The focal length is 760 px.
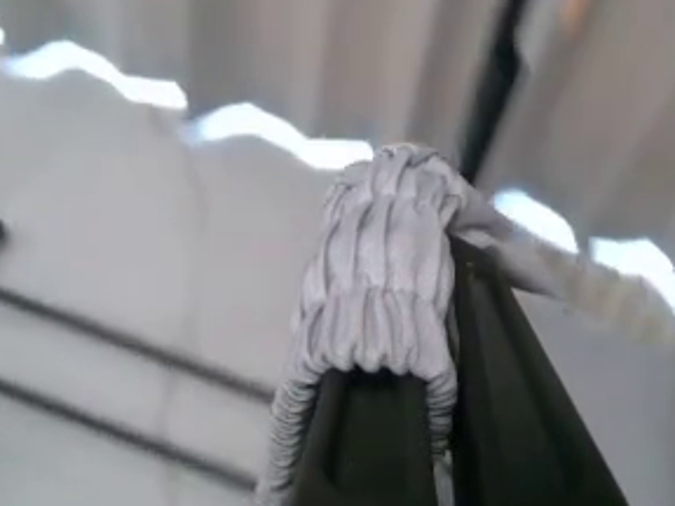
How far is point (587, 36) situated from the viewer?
1.178 metres

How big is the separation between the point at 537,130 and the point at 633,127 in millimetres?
160

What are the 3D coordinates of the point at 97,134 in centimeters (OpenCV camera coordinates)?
(-45.9, -22.6, 147.2)

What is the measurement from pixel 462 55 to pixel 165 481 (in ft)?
2.677

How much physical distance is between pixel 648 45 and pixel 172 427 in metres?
0.923

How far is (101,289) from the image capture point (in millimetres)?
1256

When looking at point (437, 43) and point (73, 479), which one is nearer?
point (73, 479)

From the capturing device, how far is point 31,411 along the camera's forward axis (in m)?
1.101

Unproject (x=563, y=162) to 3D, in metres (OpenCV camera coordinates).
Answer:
(0.411, -0.163, 1.365)

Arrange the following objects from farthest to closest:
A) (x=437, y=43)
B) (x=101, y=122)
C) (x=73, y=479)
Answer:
(x=101, y=122) → (x=437, y=43) → (x=73, y=479)

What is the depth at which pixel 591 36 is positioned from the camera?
117.7 centimetres

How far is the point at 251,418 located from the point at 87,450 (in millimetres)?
237

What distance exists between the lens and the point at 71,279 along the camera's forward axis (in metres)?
1.259

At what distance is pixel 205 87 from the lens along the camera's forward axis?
1.491 m

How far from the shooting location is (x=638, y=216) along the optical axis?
4.518 feet

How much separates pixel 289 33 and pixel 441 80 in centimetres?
29.2

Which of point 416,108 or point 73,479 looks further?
point 416,108

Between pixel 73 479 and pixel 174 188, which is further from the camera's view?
pixel 174 188

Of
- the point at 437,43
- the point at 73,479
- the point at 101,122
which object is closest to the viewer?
the point at 73,479

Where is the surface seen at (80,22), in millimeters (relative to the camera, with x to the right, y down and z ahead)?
(-512, -461, 1541)

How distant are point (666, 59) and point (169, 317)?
882mm

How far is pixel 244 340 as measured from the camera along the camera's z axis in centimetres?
122.9

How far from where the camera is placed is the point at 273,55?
142.9 cm
